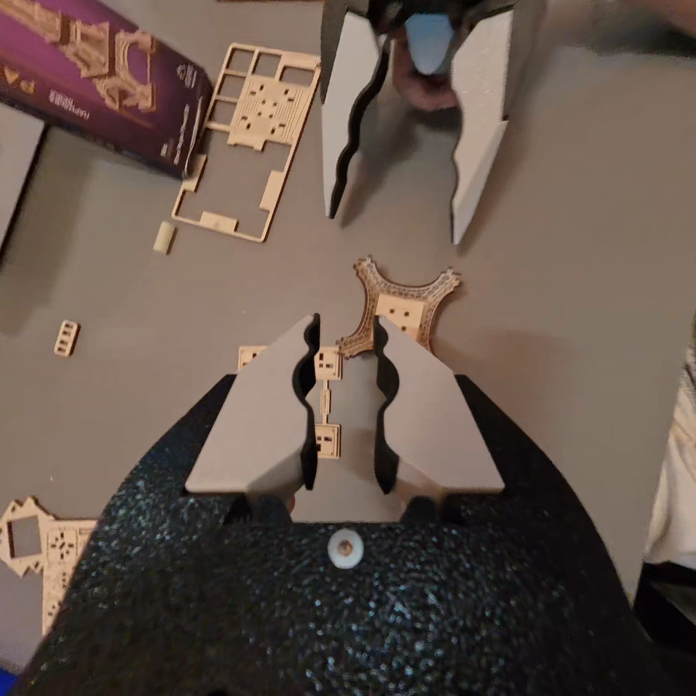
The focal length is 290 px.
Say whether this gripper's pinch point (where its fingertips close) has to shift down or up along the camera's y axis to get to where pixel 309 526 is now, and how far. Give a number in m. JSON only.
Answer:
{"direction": "down", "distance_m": 0.047}

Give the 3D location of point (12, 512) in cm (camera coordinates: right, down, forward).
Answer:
(-29.0, 14.2, 25.3)

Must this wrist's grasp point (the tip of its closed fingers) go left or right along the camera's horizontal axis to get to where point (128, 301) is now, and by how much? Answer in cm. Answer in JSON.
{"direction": "left", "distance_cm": 19.3}

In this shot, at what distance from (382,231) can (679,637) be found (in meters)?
0.422

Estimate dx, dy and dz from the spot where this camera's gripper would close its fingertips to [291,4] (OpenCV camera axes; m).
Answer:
(-0.049, -0.287, 0.103)

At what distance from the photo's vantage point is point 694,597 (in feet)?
0.992

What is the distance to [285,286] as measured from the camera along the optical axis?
237mm

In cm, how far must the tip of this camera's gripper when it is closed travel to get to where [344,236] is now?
11.0

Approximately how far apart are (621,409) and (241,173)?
33.9 cm

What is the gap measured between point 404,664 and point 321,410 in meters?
0.187

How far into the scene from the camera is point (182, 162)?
24.2cm

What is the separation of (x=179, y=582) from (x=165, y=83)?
33.0 centimetres

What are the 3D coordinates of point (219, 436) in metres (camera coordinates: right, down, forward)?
(-0.033, 0.023, 0.074)

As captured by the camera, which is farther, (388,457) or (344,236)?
(344,236)

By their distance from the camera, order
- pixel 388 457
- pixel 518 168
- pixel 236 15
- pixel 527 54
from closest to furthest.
pixel 388 457
pixel 527 54
pixel 518 168
pixel 236 15

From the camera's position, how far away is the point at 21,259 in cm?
27.6

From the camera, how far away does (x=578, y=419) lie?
0.199 meters

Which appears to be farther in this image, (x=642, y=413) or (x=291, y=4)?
(x=291, y=4)

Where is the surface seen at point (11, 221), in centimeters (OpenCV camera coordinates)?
(-32.4, -12.2, 28.2)

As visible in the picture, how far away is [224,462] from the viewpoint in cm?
6.8

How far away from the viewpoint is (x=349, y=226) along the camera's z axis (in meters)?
0.234

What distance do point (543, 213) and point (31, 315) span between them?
1.455ft

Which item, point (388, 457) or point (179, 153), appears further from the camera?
point (179, 153)

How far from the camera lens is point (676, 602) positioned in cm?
29.8

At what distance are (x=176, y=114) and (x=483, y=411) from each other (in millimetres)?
314

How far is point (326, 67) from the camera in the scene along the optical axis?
0.550 ft

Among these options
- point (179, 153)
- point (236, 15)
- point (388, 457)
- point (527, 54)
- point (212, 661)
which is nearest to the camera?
point (212, 661)
